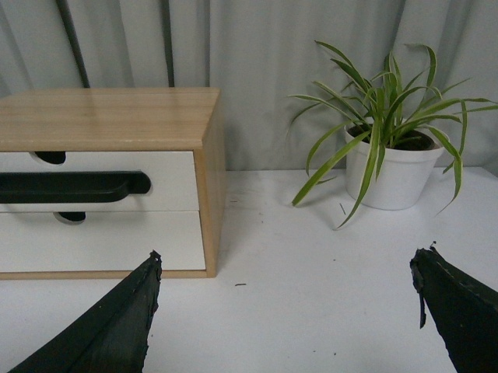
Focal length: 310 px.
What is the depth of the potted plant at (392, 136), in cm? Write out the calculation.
Actual size ≈ 27.9 cm
Edge pixels: (390, 208), (396, 59)
Size in pixels = √((396 − 390)² + (208 − 59)²) = 149 px
Distance = focal length × actual size / size in pixels = 310 × 27.9 / 149 = 58.0 cm
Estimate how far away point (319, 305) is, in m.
0.401
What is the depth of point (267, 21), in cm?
55.2
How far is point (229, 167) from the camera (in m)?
0.726
